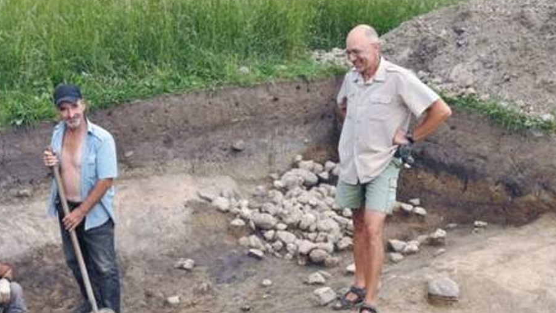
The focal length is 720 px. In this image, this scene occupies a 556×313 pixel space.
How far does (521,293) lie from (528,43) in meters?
4.00

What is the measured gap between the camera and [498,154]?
22.8ft

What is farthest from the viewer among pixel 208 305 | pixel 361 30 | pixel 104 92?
pixel 104 92

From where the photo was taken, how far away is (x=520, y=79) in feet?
25.3

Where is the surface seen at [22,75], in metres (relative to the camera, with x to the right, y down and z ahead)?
(-2.38, -0.76, 6.63)

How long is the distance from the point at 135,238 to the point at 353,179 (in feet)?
7.65

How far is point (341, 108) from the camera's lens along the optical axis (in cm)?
494

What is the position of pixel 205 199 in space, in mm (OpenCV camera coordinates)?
(-675, 403, 6649)

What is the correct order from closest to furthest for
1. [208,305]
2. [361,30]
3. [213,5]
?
[361,30], [208,305], [213,5]

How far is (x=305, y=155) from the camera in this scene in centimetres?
786

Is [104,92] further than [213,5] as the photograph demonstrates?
No

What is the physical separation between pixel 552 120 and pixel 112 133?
13.6ft

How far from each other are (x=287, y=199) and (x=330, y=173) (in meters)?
0.89

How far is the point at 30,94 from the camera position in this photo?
21.4ft

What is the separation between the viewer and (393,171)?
14.8 feet

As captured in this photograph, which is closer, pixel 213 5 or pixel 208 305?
pixel 208 305

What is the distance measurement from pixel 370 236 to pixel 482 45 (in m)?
4.61

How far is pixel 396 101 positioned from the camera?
14.4 ft

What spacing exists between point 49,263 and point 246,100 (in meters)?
2.76

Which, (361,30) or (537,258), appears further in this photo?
(537,258)

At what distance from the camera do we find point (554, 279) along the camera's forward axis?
5.20 m

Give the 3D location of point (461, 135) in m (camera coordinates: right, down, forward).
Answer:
(1.83, -0.21, 7.27)

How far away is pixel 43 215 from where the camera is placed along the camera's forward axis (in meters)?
5.93
